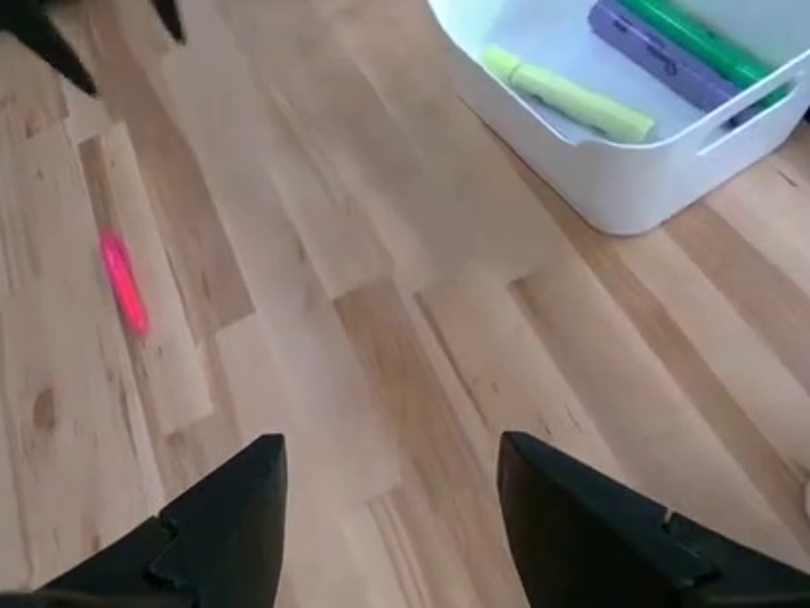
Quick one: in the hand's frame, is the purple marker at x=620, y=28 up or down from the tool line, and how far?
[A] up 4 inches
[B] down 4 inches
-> [A] up 4 inches
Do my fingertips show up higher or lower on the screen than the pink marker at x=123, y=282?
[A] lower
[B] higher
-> [A] lower
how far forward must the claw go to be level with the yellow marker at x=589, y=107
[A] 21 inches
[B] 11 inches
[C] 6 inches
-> [B] 11 inches
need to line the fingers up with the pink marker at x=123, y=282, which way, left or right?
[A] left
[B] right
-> [A] left
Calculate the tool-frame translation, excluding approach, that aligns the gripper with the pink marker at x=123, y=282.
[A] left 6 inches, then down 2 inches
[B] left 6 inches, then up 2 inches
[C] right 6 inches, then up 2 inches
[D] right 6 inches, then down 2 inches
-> [A] left 6 inches, then down 2 inches
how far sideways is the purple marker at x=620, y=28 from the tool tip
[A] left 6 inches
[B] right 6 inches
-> [B] right 6 inches
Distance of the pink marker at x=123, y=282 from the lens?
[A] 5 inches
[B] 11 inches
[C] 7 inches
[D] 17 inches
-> [D] 17 inches
